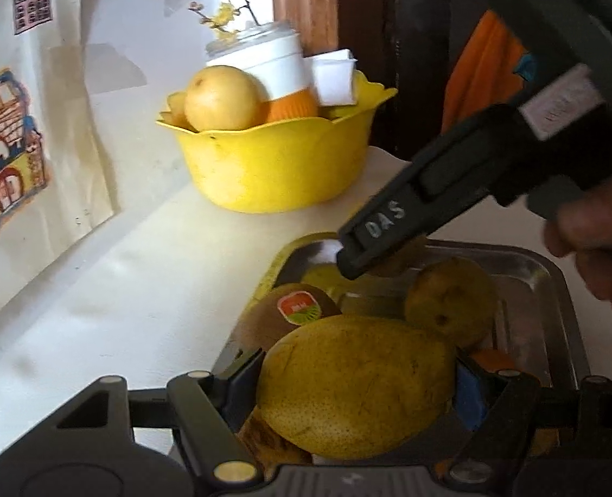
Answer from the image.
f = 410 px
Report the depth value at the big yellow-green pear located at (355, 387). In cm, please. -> approx. 11.6 cm
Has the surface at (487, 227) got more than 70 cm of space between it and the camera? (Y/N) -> N
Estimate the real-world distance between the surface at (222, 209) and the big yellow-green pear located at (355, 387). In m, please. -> approx. 0.292 m
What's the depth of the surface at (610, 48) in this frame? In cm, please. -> approx. 6.7 cm
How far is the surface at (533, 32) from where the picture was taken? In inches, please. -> approx. 3.7 in
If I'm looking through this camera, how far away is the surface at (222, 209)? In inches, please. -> approx. 15.0 in
